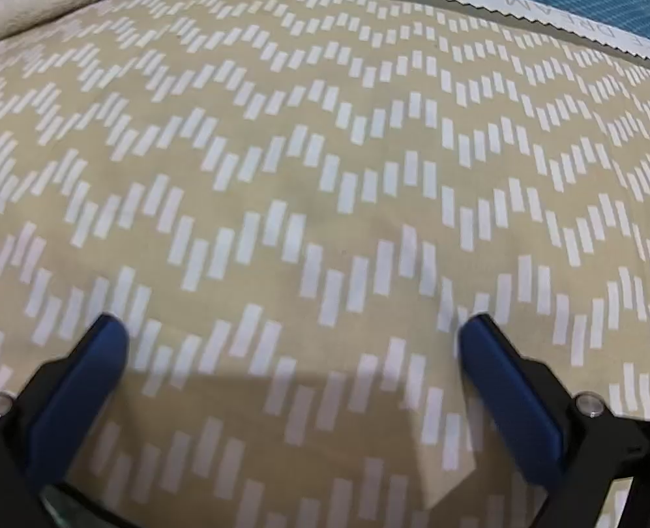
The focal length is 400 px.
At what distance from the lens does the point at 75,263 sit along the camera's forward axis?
0.107 meters

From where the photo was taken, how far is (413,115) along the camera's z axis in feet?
0.486

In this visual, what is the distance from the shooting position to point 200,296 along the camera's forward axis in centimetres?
10.9

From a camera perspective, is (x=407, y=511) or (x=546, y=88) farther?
(x=546, y=88)

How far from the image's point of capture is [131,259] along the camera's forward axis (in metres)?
0.111

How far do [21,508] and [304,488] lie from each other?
0.064m

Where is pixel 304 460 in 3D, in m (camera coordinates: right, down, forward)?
(-0.004, 0.048, 0.090)

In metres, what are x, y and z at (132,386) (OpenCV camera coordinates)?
(-0.050, 0.034, 0.095)

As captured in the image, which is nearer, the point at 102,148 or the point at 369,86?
the point at 102,148

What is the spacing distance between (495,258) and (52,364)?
0.126 meters

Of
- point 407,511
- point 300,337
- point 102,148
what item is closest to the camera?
point 407,511

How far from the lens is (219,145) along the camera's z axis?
0.134 m

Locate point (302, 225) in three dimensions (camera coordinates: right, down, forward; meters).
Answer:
(-0.007, -0.012, 0.121)

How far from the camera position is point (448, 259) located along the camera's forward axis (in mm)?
118

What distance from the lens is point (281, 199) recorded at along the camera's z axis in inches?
4.92

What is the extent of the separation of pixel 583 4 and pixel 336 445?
14.33 inches

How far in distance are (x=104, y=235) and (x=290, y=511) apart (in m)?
0.096

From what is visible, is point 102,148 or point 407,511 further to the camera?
point 102,148

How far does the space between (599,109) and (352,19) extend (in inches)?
5.56

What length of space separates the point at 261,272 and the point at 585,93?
0.617ft

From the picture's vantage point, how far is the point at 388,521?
0.269 feet

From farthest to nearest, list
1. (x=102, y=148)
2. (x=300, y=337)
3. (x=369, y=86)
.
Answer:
(x=369, y=86) > (x=102, y=148) > (x=300, y=337)

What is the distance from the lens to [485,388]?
9.3cm
